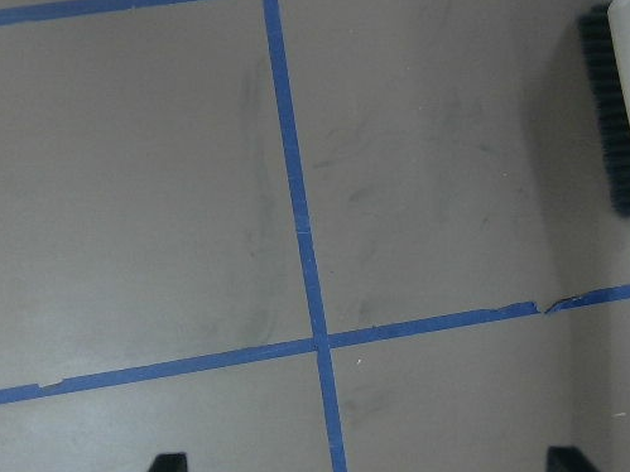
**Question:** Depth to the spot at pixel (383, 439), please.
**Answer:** 40.7 centimeters

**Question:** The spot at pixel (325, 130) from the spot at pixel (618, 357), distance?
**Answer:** 26.4 centimeters

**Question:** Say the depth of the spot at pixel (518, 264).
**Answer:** 40.3 centimeters

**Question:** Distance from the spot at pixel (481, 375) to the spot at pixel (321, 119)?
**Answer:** 20.9 centimeters

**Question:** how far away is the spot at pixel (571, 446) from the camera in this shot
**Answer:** 41.9 centimeters

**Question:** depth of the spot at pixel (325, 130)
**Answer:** 38.5 centimeters

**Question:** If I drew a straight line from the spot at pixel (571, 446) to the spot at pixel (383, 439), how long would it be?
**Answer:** 13.9 centimeters

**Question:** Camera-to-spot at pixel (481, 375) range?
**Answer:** 40.9 centimeters

